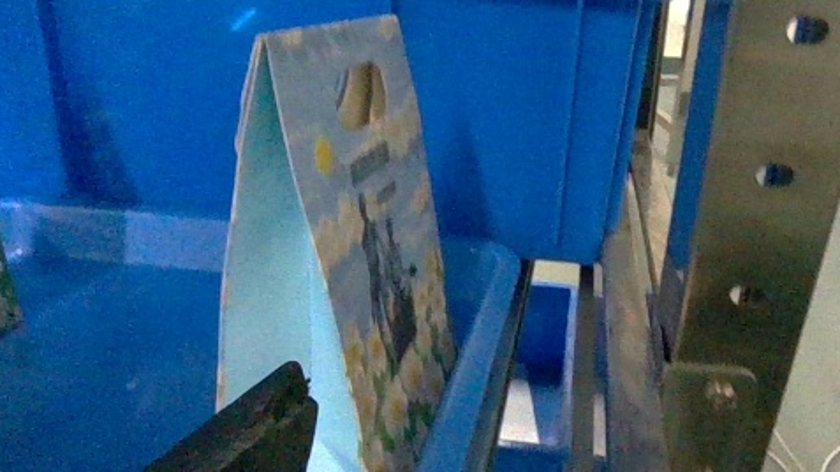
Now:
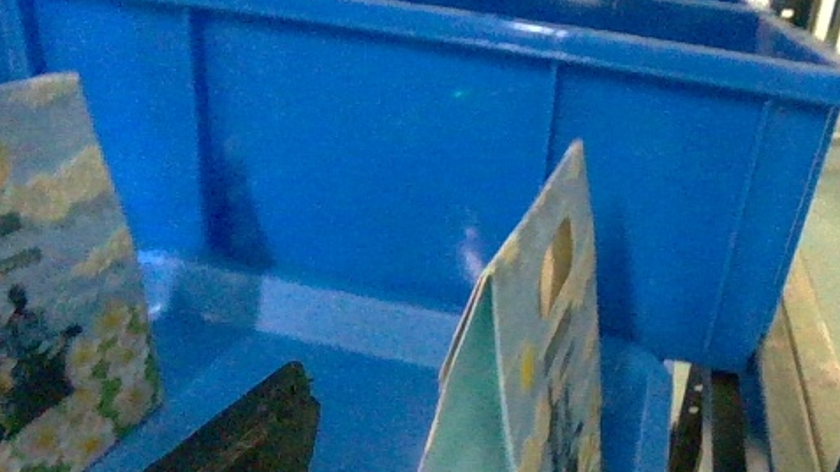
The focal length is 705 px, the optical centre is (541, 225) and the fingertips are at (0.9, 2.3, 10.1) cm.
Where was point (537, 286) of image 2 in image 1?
[338, 96]
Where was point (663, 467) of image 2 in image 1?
[500, 326]
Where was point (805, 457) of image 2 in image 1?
[636, 308]
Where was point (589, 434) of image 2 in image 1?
[426, 284]
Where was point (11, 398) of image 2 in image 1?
out of view
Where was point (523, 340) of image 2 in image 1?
[315, 125]
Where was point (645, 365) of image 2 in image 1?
[496, 252]
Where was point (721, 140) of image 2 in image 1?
[545, 39]
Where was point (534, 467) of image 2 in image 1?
[338, 249]
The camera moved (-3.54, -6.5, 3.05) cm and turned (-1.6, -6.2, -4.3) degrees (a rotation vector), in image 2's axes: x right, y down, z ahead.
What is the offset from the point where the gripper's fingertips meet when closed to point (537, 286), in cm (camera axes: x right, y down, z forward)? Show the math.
Same point in image 1: (338, 96)
Lens distortion: small
Corrected for the turn = (338, 96) rotated by (1.6, 6.2, 4.3) degrees = (428, 67)
Shift in y = 67 - 286 = -219 px
Pixels from centre = 67 - 225 = -158 px
Depth = (focal length · move down - pixels from centre · move ahead) / shift = (705 · (-6.5) - (-158) · 3.05) / (-219) = (-4582.5 - (-481.9)) / (-219) = -4100.6 / (-219) = 18.7 cm
Right of the camera = (x - centre x) · depth / focal length = (537 - 541) · 18.7 / 705 = -0.1 cm
Down from the camera = (y - centre y) · depth / focal length = (286 - 225) · 18.7 / 705 = 1.6 cm
Offset = (right, down, depth) - fingertips = (-0.1, 1.6, 18.7) - (0.9, 2.3, 10.1) = (-1.0, -0.7, 8.6) cm
Between the fingers? no
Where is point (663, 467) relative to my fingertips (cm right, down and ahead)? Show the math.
Same point in image 1: (500, 326)
Lens distortion: small
Corrected for the turn = (500, 326) rotated by (1.6, 6.2, 4.3) degrees = (570, 305)
Shift in y = 305 - 467 = -162 px
Pixels from centre = 305 - 225 = 80 px
Depth = (focal length · move down - pixels from centre · move ahead) / shift = (705 · (-6.5) - 80 · 3.05) / (-162) = (-4582.5 - 244) / (-162) = -4826.5 / (-162) = 29.8 cm
Right of the camera = (x - centre x) · depth / focal length = (663 - 541) · 29.8 / 705 = 5.2 cm
Down from the camera = (y - centre y) · depth / focal length = (467 - 225) · 29.8 / 705 = 10.2 cm
Offset = (right, down, depth) - fingertips = (5.2, 10.2, 29.8) - (0.9, 2.3, 10.1) = (4.3, 7.9, 19.7) cm
Between the fingers? no
